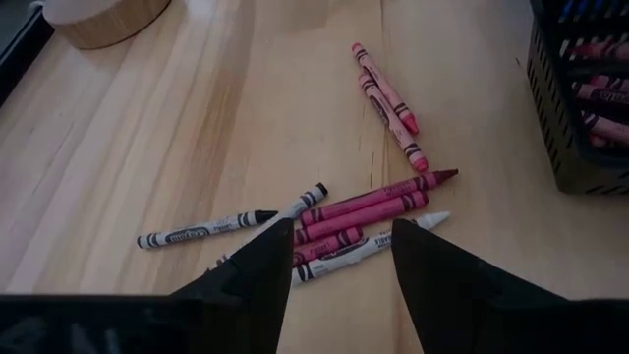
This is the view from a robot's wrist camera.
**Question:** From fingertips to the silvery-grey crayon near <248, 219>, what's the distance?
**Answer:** 9.5 cm

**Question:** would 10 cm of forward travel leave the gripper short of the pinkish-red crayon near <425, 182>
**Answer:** No

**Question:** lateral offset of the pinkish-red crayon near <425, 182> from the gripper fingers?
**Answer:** Right: 4.9 cm

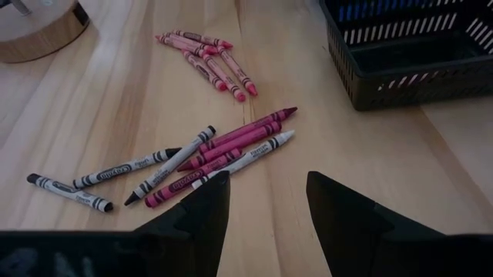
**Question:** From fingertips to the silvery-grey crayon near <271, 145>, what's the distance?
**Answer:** 8.9 cm

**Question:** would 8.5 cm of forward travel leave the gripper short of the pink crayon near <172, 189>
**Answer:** No

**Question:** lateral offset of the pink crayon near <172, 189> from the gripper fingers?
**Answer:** Left: 6.7 cm

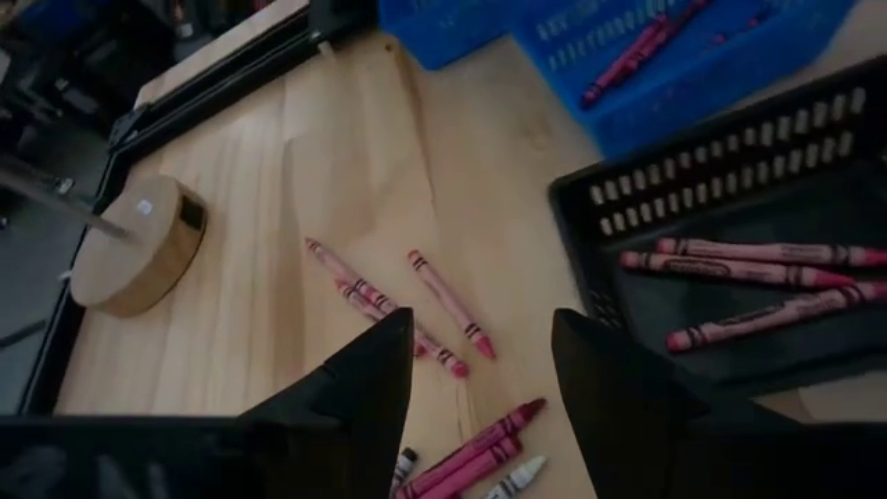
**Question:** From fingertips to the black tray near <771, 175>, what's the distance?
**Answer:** 18.8 cm

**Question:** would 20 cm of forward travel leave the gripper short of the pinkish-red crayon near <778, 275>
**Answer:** No

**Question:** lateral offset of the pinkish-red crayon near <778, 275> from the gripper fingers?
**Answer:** Right: 13.7 cm

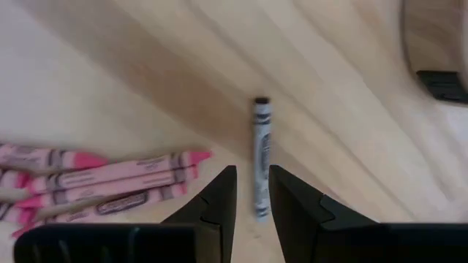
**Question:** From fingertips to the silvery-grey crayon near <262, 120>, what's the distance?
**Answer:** 3.5 cm

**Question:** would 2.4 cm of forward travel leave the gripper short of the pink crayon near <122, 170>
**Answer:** No

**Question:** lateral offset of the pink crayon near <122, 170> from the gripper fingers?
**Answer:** Left: 6.8 cm

